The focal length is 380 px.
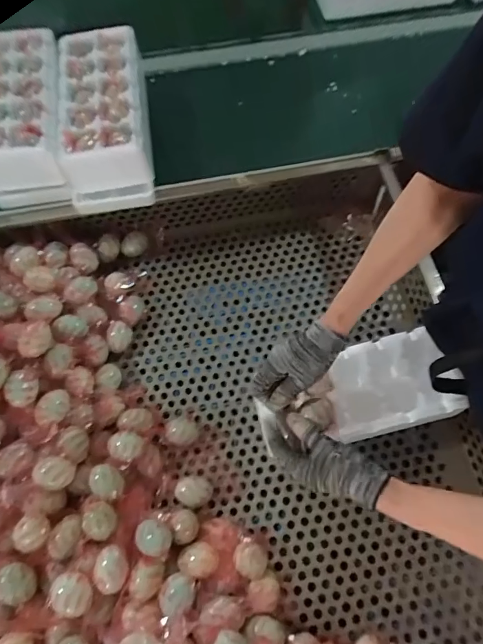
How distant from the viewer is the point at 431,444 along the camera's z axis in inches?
25.81

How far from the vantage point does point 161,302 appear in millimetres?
763

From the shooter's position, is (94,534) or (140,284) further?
(140,284)

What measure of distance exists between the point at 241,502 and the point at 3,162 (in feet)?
2.166

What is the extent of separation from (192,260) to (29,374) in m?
0.372

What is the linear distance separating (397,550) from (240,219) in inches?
26.10

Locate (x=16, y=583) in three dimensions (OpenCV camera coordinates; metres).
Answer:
(-0.287, 0.334, 0.490)

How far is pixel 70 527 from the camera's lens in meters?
0.538

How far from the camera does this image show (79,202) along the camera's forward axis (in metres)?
0.624

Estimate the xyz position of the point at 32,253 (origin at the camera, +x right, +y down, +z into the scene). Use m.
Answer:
(-0.364, -0.119, 0.669)

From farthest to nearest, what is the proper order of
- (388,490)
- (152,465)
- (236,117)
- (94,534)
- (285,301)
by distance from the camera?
(236,117), (285,301), (152,465), (94,534), (388,490)

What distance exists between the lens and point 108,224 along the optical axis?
0.743 meters

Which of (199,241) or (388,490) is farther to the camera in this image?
(199,241)

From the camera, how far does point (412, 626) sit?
1.881 ft

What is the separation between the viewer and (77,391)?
2.042 ft

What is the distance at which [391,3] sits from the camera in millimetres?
872

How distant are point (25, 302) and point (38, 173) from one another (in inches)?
8.34

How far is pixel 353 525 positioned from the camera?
0.614m

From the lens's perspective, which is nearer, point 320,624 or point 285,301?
point 320,624

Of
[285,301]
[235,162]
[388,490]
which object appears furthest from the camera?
[235,162]

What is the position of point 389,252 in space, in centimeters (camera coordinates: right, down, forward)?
(16.5, -7.7, 43.0)

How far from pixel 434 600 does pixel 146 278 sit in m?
0.731

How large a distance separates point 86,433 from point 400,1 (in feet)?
3.665
